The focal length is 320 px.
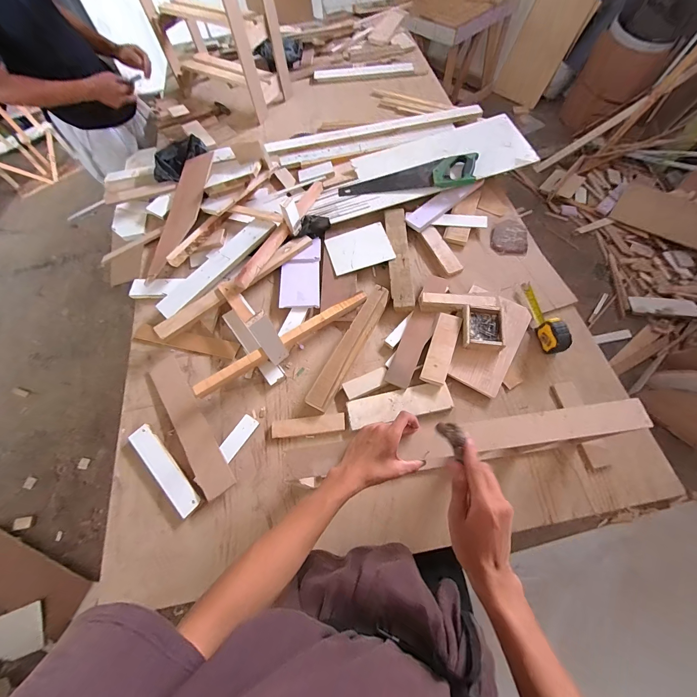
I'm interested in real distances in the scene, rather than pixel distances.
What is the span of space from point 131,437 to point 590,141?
2.88 meters

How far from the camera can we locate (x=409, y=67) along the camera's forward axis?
1.41 m

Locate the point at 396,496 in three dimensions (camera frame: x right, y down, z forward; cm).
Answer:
(10.2, 31.5, 67.8)

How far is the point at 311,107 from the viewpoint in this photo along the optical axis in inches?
55.10

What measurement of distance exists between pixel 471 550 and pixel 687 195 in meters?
2.51

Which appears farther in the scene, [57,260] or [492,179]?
[57,260]

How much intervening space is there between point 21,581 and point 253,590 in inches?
66.60

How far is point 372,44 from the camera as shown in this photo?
4.956 feet

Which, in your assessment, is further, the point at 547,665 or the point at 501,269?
the point at 501,269

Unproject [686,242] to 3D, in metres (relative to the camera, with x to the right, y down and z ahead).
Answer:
(1.887, -0.593, 1.773)

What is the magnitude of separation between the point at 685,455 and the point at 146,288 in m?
2.15

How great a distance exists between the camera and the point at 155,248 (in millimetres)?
1027

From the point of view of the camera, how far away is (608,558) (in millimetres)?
1159

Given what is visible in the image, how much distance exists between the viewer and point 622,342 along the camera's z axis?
1.58 metres

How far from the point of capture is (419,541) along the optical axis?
2.058 feet

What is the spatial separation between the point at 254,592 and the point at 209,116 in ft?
5.51

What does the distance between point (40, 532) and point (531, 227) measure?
294.2cm

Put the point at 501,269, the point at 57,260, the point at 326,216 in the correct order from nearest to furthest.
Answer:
the point at 501,269
the point at 326,216
the point at 57,260

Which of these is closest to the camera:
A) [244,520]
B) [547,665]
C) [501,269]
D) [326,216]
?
[547,665]

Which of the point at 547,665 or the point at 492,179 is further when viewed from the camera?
the point at 492,179

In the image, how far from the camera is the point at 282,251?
931 millimetres

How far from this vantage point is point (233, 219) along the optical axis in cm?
102.2

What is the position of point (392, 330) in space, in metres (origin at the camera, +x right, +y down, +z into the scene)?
(0.119, -0.048, 0.855)
